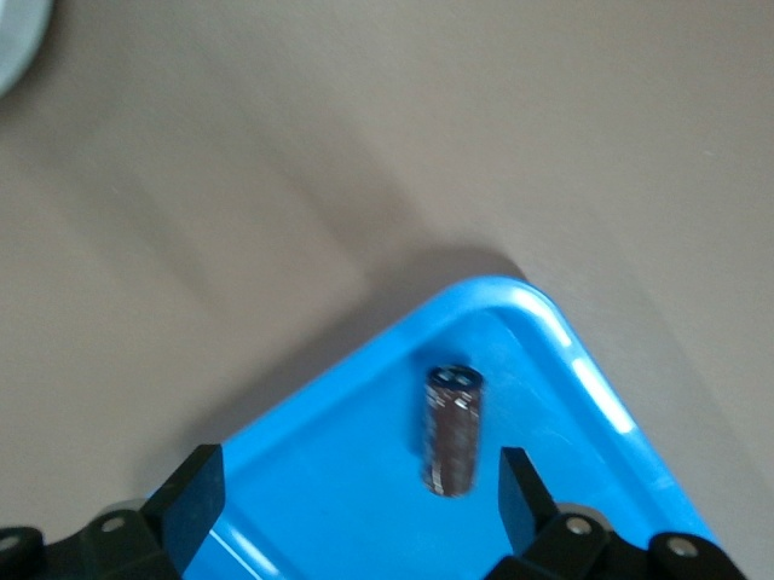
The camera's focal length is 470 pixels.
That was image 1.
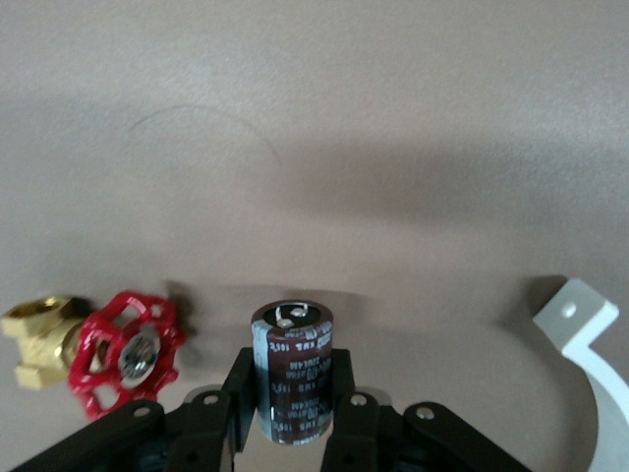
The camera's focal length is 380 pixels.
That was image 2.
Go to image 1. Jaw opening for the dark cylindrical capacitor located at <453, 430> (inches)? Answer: 1.0 in.
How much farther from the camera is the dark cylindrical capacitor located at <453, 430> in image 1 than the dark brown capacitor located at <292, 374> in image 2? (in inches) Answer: 3.7 in.
